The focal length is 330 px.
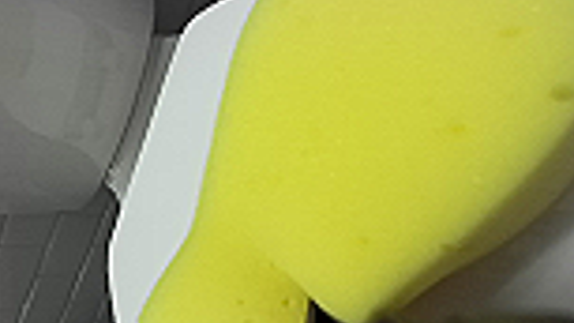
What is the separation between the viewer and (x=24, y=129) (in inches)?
13.97

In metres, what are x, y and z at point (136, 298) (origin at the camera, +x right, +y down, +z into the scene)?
(-0.129, 0.118, 0.280)

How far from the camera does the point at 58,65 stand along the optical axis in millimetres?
345

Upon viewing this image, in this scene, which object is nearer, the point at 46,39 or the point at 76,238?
the point at 46,39

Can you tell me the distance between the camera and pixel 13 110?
1.117 feet

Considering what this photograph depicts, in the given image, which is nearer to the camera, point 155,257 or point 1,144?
point 155,257

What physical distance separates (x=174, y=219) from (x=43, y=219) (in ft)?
1.64

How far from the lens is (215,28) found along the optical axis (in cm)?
26.5

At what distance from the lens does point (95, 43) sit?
0.36 meters

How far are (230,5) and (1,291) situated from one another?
72.6cm

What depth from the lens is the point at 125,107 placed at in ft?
1.29

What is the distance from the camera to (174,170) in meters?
0.28

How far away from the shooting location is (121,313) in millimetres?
291

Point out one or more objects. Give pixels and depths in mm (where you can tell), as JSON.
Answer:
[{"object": "white lid", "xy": [170, 159], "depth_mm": 281}, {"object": "sponge", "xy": [399, 152]}]

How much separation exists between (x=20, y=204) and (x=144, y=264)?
0.25 meters

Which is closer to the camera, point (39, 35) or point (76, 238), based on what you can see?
point (39, 35)

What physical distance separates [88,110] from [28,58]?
7.4cm

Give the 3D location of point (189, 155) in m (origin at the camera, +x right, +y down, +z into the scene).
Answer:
(-0.079, -0.005, 0.264)
